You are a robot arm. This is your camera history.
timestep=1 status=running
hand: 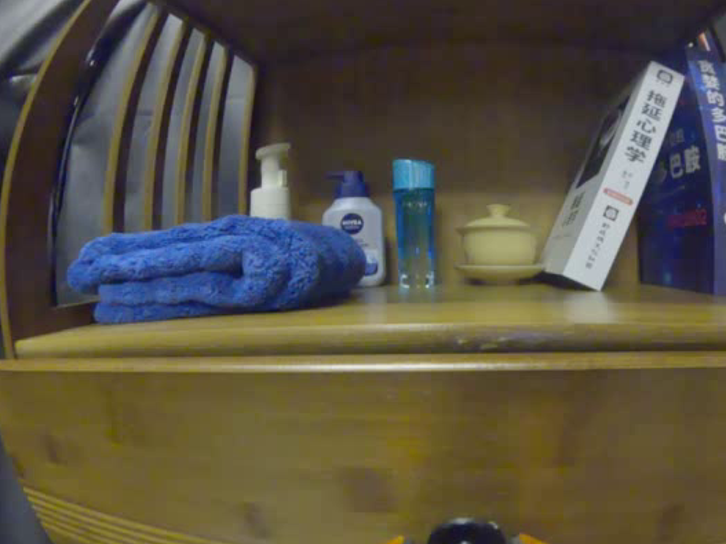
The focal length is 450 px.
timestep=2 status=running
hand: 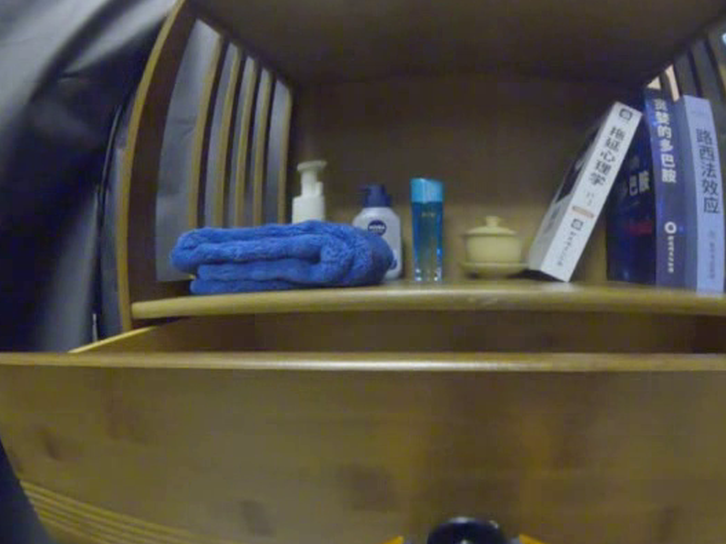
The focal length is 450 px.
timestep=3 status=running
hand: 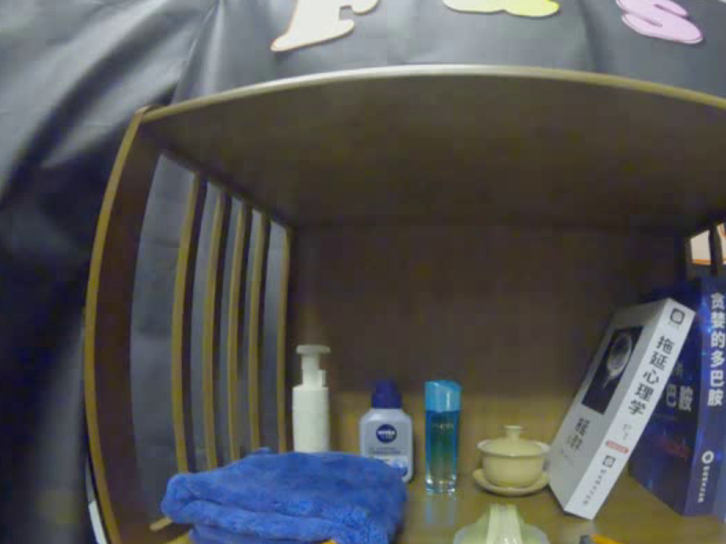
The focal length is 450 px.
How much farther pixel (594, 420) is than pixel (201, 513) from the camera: 4 inches.
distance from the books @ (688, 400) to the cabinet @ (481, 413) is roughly 10 inches
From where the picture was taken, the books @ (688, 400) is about 13 inches away.
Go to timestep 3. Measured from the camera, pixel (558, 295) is 21 inches away.
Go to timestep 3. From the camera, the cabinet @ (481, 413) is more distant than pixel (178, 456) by 7 inches.
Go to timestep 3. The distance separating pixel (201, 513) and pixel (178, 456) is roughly 3 inches.
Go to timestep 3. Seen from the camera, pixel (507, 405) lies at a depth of 20 inches.
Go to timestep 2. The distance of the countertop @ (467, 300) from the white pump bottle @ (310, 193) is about 15 inches.
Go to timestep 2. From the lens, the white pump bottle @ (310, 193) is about 23 inches away.
